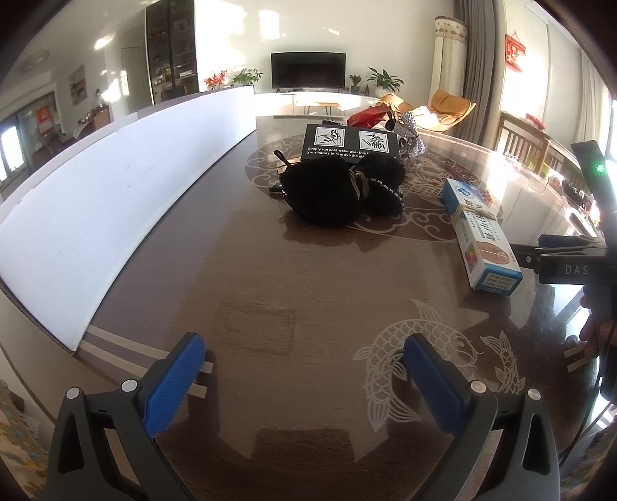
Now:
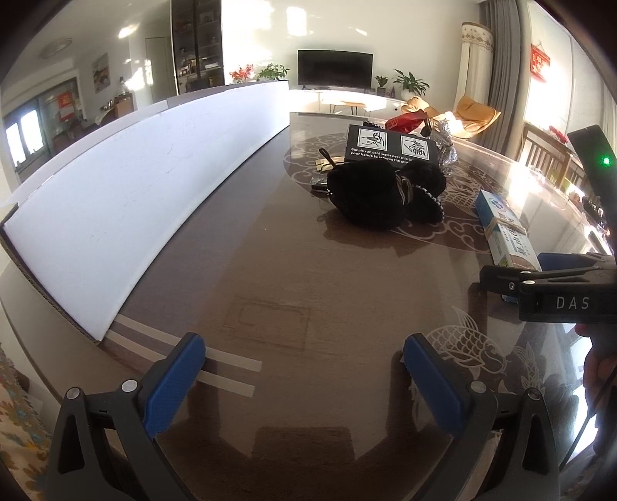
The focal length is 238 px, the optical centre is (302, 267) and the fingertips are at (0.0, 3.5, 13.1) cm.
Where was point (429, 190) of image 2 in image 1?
[385, 183]
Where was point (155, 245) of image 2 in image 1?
[121, 257]
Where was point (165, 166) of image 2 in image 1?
[126, 180]
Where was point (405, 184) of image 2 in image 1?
[360, 178]
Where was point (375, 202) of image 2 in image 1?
[328, 199]
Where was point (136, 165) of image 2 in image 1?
[100, 182]
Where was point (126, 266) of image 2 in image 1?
[94, 279]
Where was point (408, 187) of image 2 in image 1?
[363, 181]
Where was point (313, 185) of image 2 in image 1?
[270, 188]
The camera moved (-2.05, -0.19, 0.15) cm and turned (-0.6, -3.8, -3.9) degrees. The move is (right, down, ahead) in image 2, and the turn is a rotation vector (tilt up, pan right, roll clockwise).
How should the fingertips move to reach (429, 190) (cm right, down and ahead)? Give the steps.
Match in image 1: (385, 183)
Lens distortion: too large to triangulate
Estimated depth ≈ 16.8 cm
Right of the camera ≈ 10.4 cm
Down from the camera ≈ -6.3 cm
From the fingertips = (right, down, depth) − fingertips = (10.4, -6.3, 16.8) − (0.0, 3.5, 13.1) = (10.4, -9.8, 3.7) cm
Is that point where the fingertips would close? no
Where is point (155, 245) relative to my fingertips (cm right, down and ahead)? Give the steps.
Match in image 1: (121, 257)
Lens distortion: too large to triangulate
Estimated depth ≈ 15.8 cm
Right of the camera ≈ -11.3 cm
Down from the camera ≈ -1.7 cm
From the fingertips = (right, down, depth) − fingertips = (-11.3, -1.7, 15.8) − (0.0, 3.5, 13.1) = (-11.3, -5.2, 2.7) cm
Is that point where the fingertips would close? no
